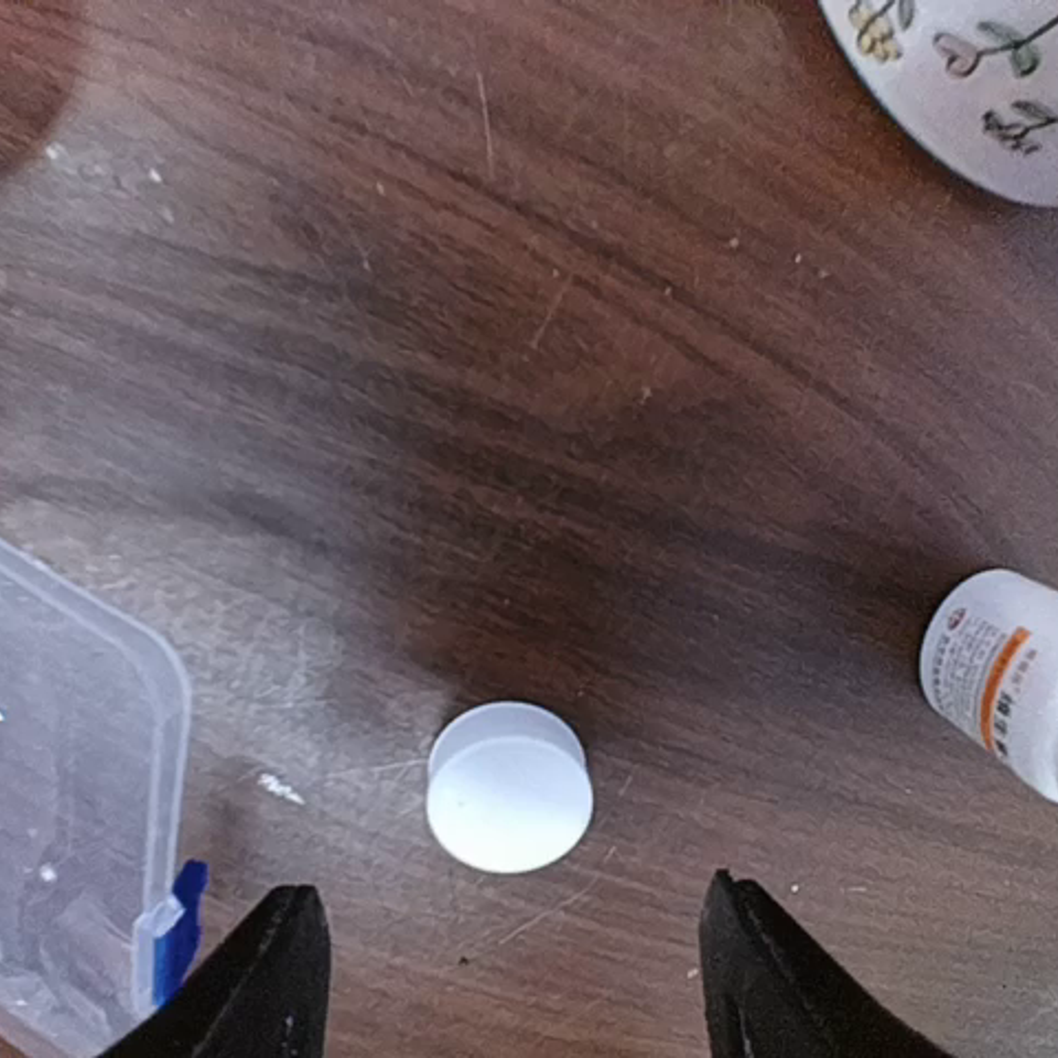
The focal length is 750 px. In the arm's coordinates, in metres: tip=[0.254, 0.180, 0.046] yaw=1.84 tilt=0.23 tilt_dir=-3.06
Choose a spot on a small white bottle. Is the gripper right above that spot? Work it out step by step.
Small white bottle: at (1052, 682)
Going straight down, the gripper lands at: (505, 817)
Offset right in the image ~ 0.086 m
Offset up in the image ~ 0.026 m
Image right, in the arm's axes = (cos(yaw), sin(yaw)) = (cos(1.84), sin(1.84)) = (-0.266, 0.964)
Image up, in the arm's axes = (-sin(yaw), cos(yaw)) = (-0.964, -0.266)
Move = offset right * image right + offset up * image up = 0.086 * (-0.266, 0.964) + 0.026 * (-0.964, -0.266) = (-0.048, 0.076) m
New position = tip + move = (0.254, 0.180) + (-0.048, 0.076) = (0.206, 0.256) m
Distance to move = sqrt((-0.048)**2 + 0.076**2) = 0.090 m
Lined up (within 0.02 m)? 0.090 >= 0.02, so no
